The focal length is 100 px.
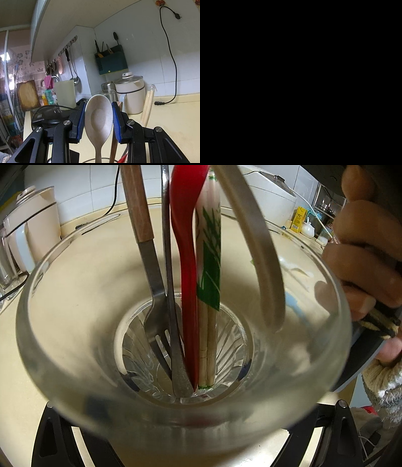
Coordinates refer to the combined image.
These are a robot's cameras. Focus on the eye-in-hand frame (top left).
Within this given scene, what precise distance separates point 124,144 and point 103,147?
75 millimetres

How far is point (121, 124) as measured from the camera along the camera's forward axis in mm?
78

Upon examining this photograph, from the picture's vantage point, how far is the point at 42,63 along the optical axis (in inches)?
50.23

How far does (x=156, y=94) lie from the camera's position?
0.510 meters

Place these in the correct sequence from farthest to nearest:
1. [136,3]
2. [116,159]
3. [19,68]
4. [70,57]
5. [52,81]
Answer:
[19,68]
[52,81]
[70,57]
[136,3]
[116,159]

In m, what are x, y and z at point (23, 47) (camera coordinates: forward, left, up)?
(1.063, 1.185, 0.533)

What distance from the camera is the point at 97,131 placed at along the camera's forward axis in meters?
0.105

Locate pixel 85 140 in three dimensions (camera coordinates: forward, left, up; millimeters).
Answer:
(333, 58, -240)

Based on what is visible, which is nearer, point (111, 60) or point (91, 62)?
point (111, 60)

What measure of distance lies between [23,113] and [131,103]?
4.667 ft

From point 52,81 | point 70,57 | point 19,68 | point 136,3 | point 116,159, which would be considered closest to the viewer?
point 116,159

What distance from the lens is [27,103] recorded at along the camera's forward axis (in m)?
1.046

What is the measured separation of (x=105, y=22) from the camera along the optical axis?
660 mm

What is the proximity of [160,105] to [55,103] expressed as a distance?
1.240m

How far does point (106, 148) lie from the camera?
0.868 feet

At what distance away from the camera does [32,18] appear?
2.627ft

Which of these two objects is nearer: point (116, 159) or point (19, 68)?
point (116, 159)

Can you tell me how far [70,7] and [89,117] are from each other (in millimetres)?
579

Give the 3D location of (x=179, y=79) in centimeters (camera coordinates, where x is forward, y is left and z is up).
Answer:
(39.2, -43.3, 1.0)

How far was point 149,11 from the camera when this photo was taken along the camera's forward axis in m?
0.406

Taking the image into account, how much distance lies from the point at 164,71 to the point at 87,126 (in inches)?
20.63

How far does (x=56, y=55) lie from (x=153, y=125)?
1109 millimetres

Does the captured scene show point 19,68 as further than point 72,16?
Yes
